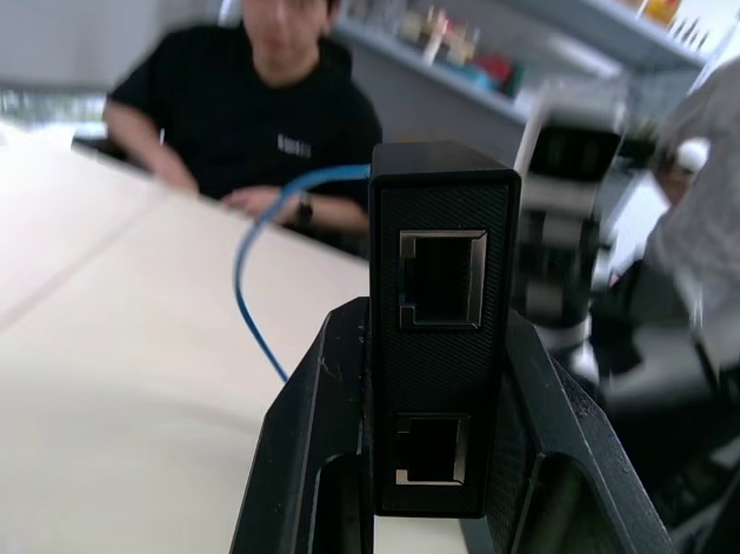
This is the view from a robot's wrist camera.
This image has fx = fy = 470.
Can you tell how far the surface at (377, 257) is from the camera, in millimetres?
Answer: 70 millimetres
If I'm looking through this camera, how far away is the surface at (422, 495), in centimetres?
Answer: 7.9 centimetres
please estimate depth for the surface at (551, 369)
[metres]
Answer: 0.070 metres
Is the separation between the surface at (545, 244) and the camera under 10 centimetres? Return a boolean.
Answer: False
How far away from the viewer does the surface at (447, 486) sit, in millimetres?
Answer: 78 millimetres
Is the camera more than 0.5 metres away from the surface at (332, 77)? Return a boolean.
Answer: True
